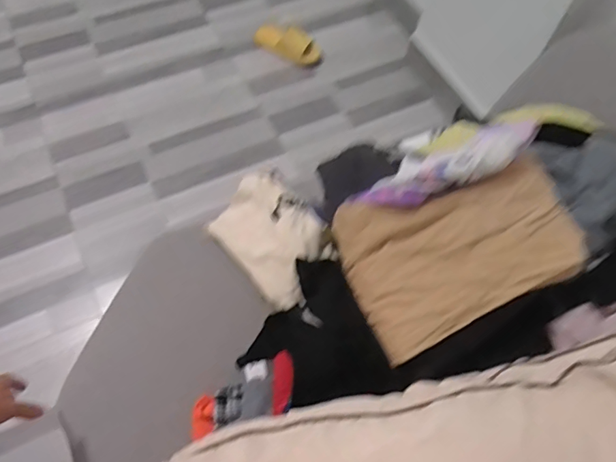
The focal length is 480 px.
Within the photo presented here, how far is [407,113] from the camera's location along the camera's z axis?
4.934 feet

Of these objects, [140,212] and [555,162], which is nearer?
[555,162]

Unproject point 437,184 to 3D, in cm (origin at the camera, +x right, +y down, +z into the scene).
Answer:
(14.8, -5.4, 54.6)

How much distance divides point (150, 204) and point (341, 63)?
2.674 ft

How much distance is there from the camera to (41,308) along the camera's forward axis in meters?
1.12

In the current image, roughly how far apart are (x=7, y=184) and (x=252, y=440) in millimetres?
1232

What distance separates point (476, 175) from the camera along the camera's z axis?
0.55 metres

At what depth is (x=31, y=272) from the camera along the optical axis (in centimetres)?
117.1

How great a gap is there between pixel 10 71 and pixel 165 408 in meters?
1.32

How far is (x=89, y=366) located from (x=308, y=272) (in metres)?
0.35

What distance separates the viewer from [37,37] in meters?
1.68

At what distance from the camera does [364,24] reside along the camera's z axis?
1776 mm

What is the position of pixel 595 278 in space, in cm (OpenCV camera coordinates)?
(35.3, 5.8, 58.3)

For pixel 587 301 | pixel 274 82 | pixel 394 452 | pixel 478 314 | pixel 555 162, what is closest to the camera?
pixel 394 452

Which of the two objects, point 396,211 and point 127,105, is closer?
point 396,211

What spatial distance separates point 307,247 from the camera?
0.70 m

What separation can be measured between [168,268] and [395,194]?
0.41 m

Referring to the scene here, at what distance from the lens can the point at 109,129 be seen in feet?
4.49

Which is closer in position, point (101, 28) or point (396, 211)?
point (396, 211)

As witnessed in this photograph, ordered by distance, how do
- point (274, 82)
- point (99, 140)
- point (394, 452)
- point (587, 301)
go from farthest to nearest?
point (274, 82) → point (99, 140) → point (587, 301) → point (394, 452)

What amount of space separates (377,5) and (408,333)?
5.585 ft

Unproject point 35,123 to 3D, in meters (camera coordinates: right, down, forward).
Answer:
(-0.785, -0.309, 1.370)

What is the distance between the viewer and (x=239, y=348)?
699mm
